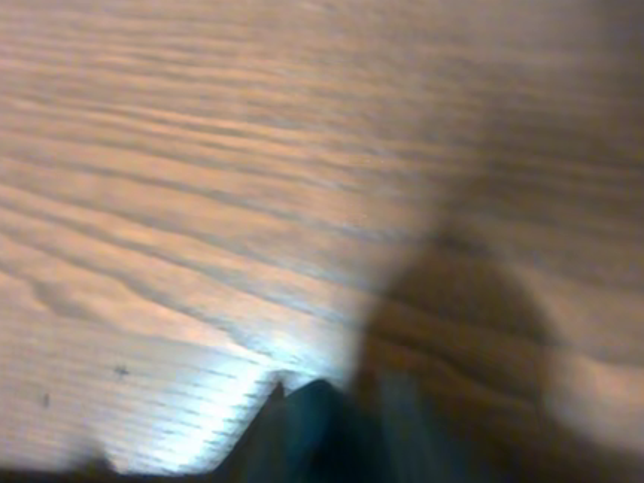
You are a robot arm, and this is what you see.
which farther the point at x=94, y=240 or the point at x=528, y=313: point at x=94, y=240
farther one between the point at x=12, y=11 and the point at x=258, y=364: point at x=12, y=11
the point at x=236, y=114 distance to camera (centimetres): 19.5
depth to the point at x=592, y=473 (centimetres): 16.0
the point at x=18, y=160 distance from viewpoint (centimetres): 21.7
